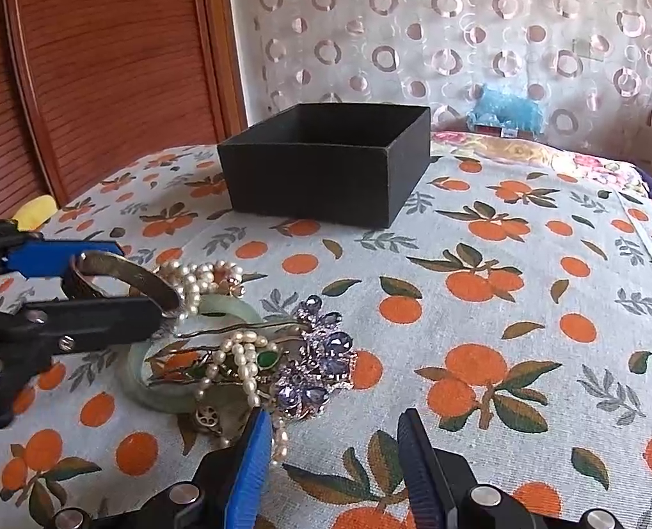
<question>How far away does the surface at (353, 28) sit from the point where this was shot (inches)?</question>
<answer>Approximately 72.6 inches.</answer>
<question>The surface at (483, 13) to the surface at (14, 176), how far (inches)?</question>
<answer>Approximately 79.0 inches.</answer>
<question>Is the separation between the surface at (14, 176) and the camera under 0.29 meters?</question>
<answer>No.</answer>
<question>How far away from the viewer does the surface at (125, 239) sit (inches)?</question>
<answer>Approximately 11.7 inches.</answer>
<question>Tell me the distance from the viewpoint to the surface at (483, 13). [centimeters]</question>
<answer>Approximately 155.6 centimeters.</answer>
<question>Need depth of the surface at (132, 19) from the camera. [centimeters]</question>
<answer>Approximately 89.0 centimeters.</answer>
